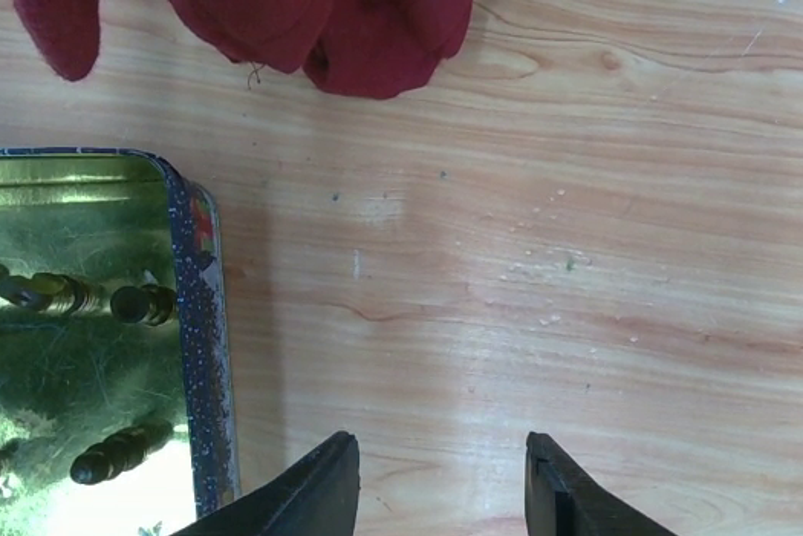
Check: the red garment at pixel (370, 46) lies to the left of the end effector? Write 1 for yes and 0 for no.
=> 1
